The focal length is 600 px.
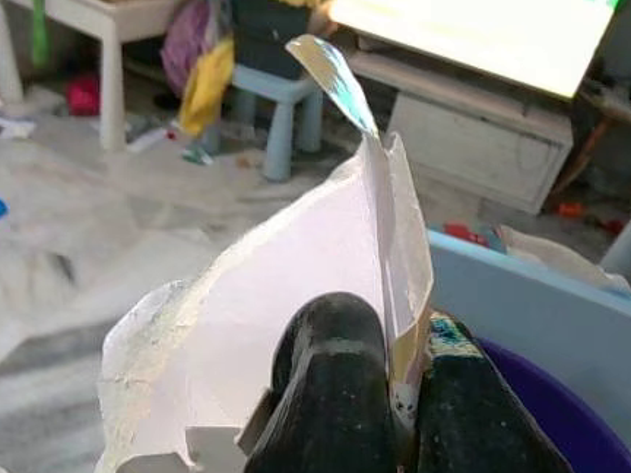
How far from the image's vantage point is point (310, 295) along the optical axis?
11.8 centimetres

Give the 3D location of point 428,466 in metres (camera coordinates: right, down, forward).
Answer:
(0.012, 0.024, 0.061)

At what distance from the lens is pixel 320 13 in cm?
164.5

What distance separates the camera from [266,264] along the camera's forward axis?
0.128 meters

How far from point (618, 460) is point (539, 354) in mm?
103

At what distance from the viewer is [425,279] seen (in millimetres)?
85

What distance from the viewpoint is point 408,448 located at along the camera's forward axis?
0.069 metres

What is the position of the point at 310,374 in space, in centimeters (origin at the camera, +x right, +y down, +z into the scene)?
(-0.1, 1.6, 6.8)

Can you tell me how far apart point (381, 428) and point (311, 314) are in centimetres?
2.2

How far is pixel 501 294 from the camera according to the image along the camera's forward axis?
0.450m

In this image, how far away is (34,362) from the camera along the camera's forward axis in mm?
1045

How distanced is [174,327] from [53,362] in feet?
3.418

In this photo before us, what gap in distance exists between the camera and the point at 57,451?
0.918 meters

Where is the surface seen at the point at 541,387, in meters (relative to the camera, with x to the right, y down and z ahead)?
(0.163, 0.109, 0.415)

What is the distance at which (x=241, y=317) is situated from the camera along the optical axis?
12.5 centimetres

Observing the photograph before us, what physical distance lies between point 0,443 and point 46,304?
0.315 meters
